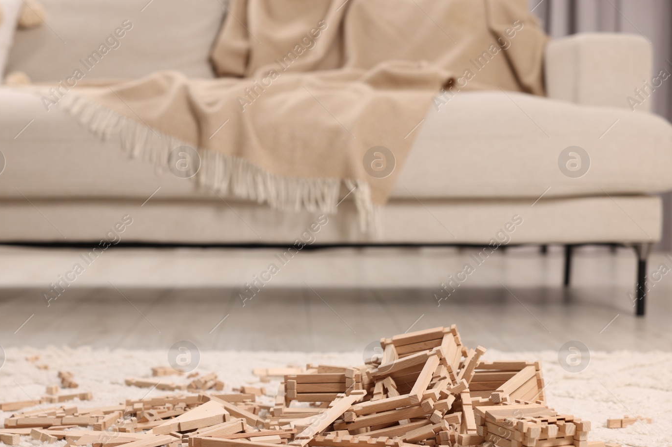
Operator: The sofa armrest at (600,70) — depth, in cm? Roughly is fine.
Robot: It's roughly 237 centimeters from the lens.
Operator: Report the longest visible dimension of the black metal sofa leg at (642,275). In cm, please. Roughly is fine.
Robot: Estimated 16 centimeters.
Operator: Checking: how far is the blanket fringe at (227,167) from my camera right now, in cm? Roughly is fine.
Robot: About 219 centimeters from the camera.
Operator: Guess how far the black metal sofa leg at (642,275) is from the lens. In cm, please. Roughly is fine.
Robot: Looks like 224 centimeters.
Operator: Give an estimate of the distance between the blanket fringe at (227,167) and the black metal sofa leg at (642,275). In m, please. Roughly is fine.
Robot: 0.92 meters
